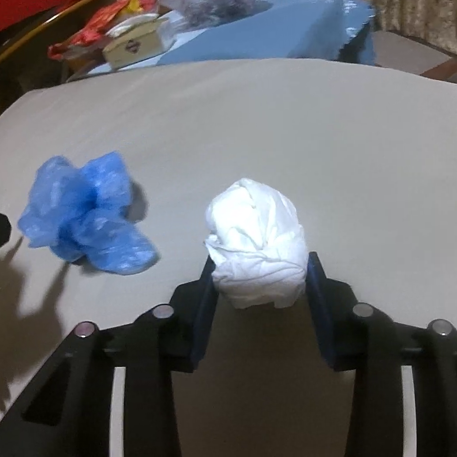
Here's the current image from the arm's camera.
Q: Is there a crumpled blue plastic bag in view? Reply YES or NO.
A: YES
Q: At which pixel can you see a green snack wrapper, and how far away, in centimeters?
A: I can't spot any green snack wrapper.
